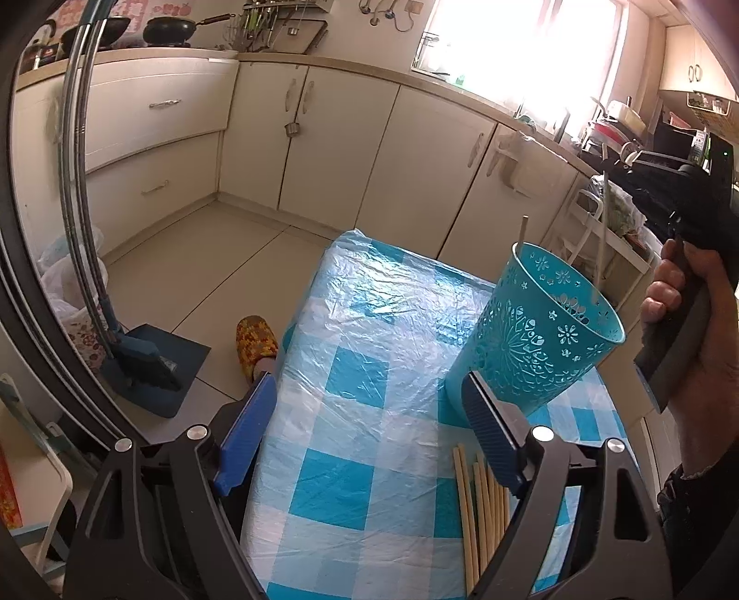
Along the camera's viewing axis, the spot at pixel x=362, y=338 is 30 centimeters out.
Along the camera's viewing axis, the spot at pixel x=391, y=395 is 26 centimeters out.
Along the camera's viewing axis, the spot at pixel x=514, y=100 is 109 centimeters out.
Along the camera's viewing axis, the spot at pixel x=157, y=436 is 46 centimeters out.
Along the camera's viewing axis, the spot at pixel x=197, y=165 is 98 centimeters out.
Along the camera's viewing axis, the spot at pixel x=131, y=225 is 77 centimeters out.
